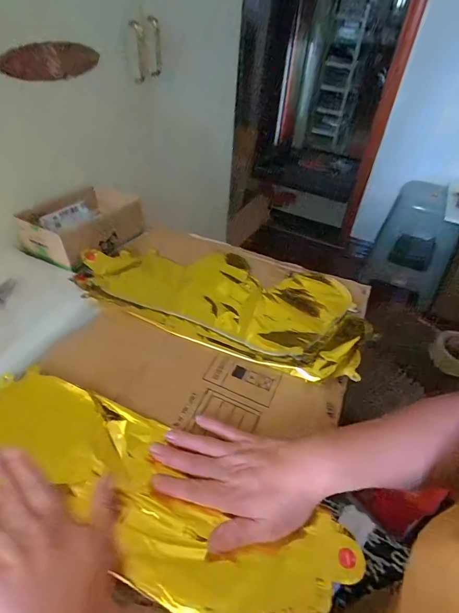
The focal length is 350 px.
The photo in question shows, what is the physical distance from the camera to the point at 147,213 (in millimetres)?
630

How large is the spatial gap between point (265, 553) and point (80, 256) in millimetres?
492

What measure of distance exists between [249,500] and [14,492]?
19.6 cm

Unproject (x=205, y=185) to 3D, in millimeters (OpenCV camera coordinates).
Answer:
(-36, -185, 530)

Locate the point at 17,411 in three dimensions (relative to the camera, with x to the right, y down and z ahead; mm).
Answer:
(-235, 117, 385)

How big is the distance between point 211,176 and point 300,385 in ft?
1.045

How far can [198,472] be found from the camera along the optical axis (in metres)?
0.343

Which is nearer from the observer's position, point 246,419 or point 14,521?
point 14,521

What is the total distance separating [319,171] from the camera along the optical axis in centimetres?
43.8

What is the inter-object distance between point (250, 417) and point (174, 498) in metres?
0.119

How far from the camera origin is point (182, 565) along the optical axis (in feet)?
0.970

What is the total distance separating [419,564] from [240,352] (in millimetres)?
292

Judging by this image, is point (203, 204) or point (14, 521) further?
point (203, 204)

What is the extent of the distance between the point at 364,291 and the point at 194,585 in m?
0.492

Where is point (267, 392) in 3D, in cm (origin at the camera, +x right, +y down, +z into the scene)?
(4.7, 10.7, 43.4)

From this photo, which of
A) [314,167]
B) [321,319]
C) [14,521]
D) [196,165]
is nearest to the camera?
[14,521]

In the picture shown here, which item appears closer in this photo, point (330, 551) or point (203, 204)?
point (330, 551)

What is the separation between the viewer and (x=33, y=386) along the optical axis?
40.5cm

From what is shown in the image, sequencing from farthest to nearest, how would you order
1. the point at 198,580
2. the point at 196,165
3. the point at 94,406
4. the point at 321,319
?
the point at 321,319, the point at 196,165, the point at 94,406, the point at 198,580

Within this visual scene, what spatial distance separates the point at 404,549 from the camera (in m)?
0.491

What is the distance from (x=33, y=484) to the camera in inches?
11.29

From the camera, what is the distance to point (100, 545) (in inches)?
10.20

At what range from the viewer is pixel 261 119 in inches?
14.25
